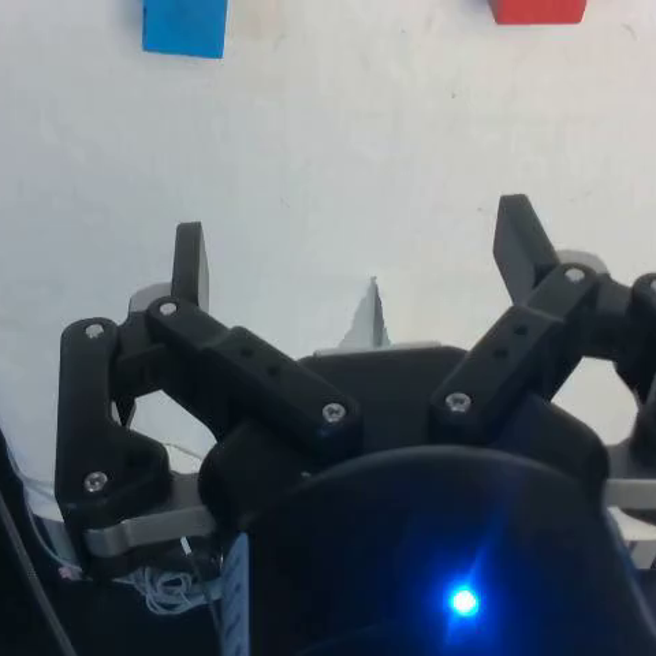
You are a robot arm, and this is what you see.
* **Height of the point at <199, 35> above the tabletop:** 0.052m
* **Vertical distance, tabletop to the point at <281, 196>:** 0.000m
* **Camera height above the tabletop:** 0.528m
